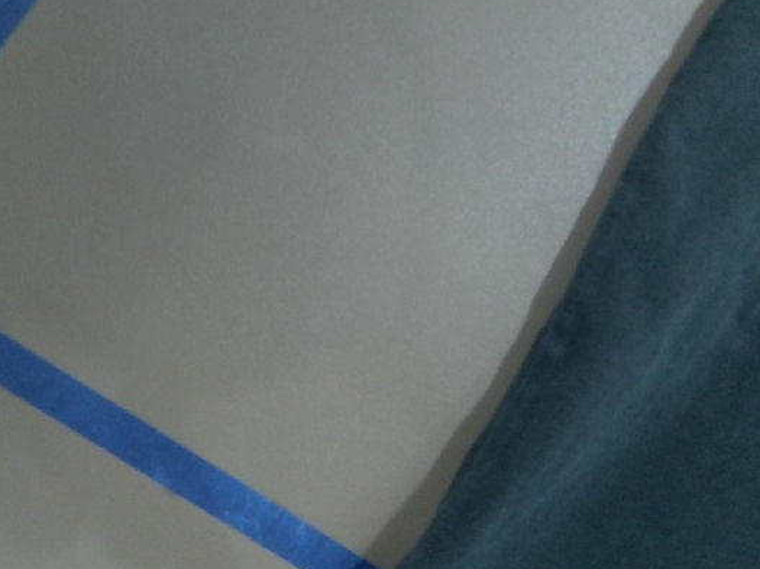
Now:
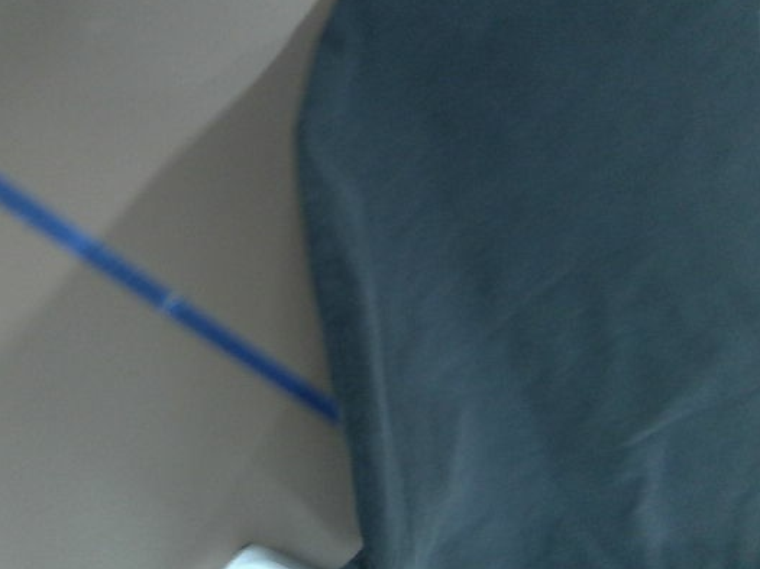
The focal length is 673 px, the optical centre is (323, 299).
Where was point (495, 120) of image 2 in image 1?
out of view
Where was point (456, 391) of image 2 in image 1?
out of view
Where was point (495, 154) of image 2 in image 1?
out of view
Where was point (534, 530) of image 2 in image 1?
out of view
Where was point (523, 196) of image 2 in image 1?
out of view
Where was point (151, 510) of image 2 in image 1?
out of view
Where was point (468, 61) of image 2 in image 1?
out of view
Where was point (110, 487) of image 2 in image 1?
out of view
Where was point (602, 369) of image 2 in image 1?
out of view
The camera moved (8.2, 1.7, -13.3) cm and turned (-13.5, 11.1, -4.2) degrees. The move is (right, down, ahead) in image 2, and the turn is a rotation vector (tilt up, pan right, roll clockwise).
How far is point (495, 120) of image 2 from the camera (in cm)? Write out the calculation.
Same point in image 1: out of view, so can't triangulate
Depth by eye ≈ 29.7 cm
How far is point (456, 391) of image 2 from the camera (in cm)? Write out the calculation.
Same point in image 1: out of view, so can't triangulate
Depth by eye ≈ 31.9 cm
